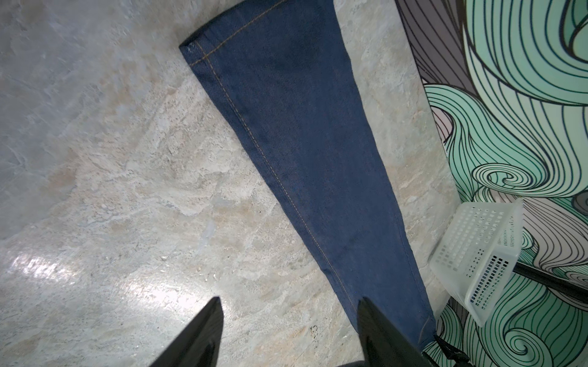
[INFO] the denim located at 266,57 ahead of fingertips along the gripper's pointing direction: 16.9 cm.
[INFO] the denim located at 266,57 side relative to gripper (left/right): Left.
